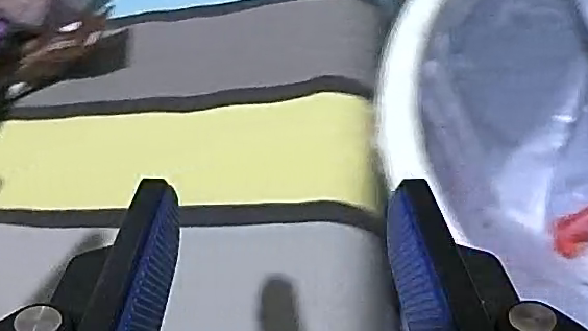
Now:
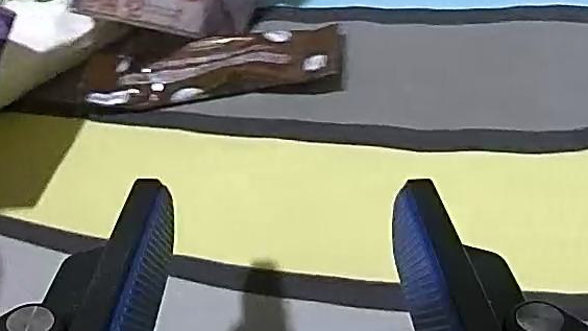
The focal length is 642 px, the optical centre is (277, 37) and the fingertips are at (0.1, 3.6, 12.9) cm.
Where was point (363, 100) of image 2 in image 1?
[145, 78]
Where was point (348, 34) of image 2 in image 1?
[137, 31]
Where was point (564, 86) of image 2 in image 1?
[305, 47]
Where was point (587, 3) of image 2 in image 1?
out of view
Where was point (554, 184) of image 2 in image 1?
[288, 122]
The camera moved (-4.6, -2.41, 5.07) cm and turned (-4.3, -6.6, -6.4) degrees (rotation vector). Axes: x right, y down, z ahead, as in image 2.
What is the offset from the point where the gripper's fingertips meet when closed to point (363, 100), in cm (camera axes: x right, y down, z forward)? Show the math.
Match in image 1: (145, 78)
Lens distortion: small
Without the rotation = (145, 78) rotated by (4.3, 6.6, 6.4) degrees = (220, 19)
Parallax in x = 220 - 363 = -143 px
Pixels from centre = 220 - 277 = -57 px
Depth = (focal length * move right - pixels from centre * move ahead) / parallax = (642 * (-4.6) - (-57) * 5.07) / (-143) = (-2953.2 - (-288.99)) / (-143) = -2664.21 / (-143) = 18.6 cm
Right of the camera = (x - centre x) * depth / focal length = (363 - 277) * 18.6 / 642 = 2.5 cm
Down from the camera = (y - centre y) * depth / focal length = (100 - 37) * 18.6 / 642 = 1.8 cm
From the fingertips = (right, down, depth) - fingertips = (2.5, 1.8, 18.6) - (0.1, 3.6, 12.9) = (2.4, -1.8, 5.7) cm
Between the fingers? no
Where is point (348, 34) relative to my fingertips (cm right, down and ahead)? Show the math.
Match in image 1: (137, 31)
Lens distortion: small
Without the rotation = (137, 31) rotated by (4.3, 6.6, 6.4) degrees = (217, -28)
Parallax in x = 217 - 348 = -131 px
Pixels from centre = 217 - 277 = -60 px
Depth = (focal length * move right - pixels from centre * move ahead) / parallax = (642 * (-4.6) - (-60) * 5.07) / (-131) = (-2953.2 - (-304.2)) / (-131) = -2649 / (-131) = 20.2 cm
Right of the camera = (x - centre x) * depth / focal length = (348 - 277) * 20.2 / 642 = 2.2 cm
Down from the camera = (y - centre y) * depth / focal length = (34 - 37) * 20.2 / 642 = -0.1 cm
From the fingertips = (right, down, depth) - fingertips = (2.2, -0.1, 20.2) - (0.1, 3.6, 12.9) = (2.1, -3.7, 7.3) cm
Between the fingers? no
